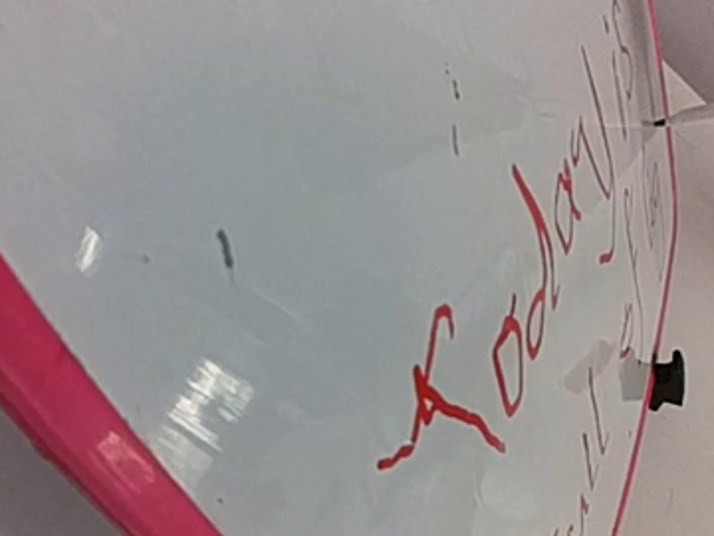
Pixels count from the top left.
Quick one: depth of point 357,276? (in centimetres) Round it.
Roughly 10 cm.
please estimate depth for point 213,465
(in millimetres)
Roughly 67 mm.
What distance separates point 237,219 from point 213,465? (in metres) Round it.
Roughly 0.03 m.
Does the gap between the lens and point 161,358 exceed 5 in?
No.
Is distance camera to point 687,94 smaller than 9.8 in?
No.
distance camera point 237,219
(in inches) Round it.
Roughly 3 in.
